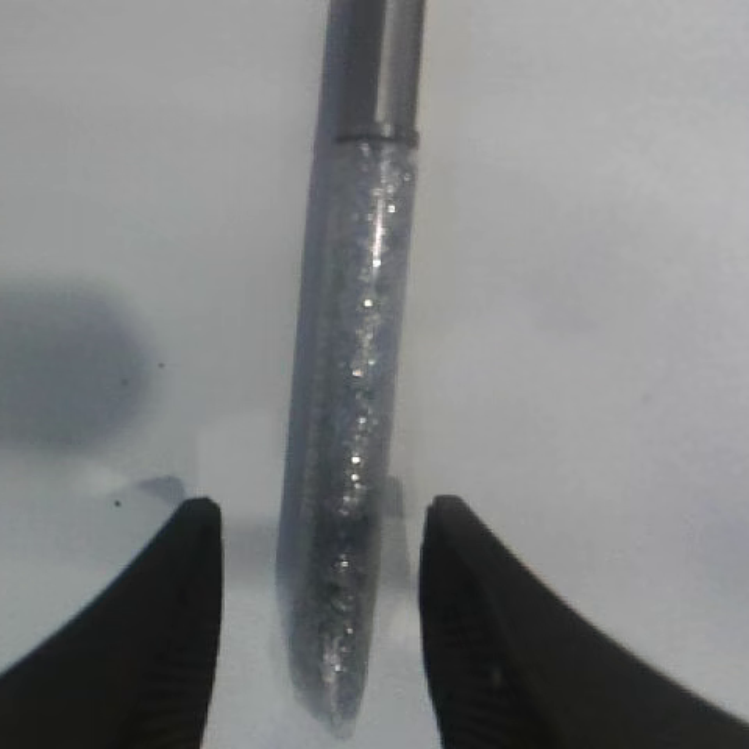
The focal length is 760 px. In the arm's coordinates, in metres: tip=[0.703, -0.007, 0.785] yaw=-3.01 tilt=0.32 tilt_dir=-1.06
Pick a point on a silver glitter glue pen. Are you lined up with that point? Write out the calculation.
Silver glitter glue pen: at (353, 406)
Where the gripper would land: (327, 530)
Gap right in the picture ≈ 0.004 m
Gap up in the picture ≈ 0.022 m
Picture right, in the arm's axes = (cos(yaw), sin(yaw)) = (cos(-3.01), sin(-3.01)) = (-0.991, -0.131)
Picture up, in the arm's axes = (-sin(yaw), cos(yaw)) = (0.131, -0.991)
Move = gap right × picture right + gap up × picture up = 0.004 × (-0.991, -0.131) + 0.022 × (0.131, -0.991) = (-0.001, -0.022) m
Target = tip + move = (0.703, -0.007) + (-0.001, -0.022) = (0.702, -0.029) m
Length of the move = √((-0.001)² + (-0.022)²) = 0.022 m
Lined up (within 0.02 m)? 0.022 ≥ 0.02, so no
